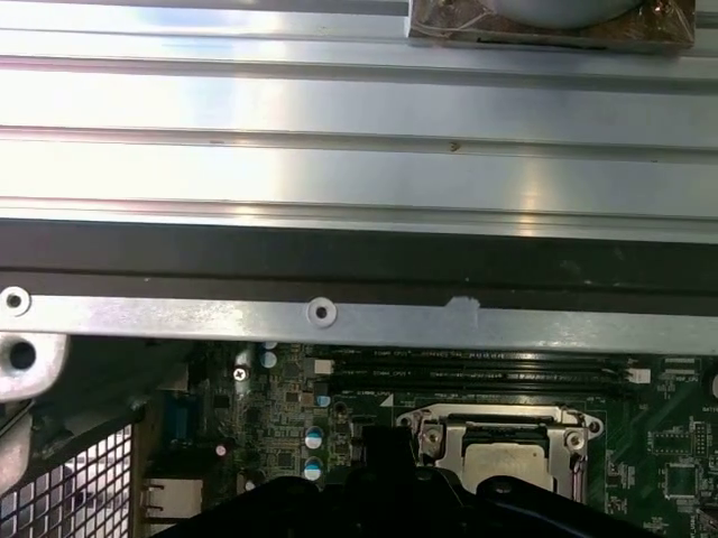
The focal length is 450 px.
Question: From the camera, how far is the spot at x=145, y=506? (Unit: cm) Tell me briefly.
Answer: About 18.7 centimeters.

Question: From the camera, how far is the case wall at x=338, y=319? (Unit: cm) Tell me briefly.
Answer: About 7.2 centimeters.

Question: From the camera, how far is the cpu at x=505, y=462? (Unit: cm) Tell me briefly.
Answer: About 21.1 centimeters.

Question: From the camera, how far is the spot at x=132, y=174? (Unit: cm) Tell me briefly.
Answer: About 24.7 centimeters.

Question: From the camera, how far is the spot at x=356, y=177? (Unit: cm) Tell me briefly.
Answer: About 25.1 centimeters.

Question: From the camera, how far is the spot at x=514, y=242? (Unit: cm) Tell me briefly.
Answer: About 7.2 centimeters.

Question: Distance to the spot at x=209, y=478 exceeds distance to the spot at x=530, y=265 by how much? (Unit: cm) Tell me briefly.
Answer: 12.6 centimeters behind.

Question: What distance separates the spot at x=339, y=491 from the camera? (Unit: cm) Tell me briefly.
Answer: The camera is 10.7 centimeters from the spot at x=339, y=491.

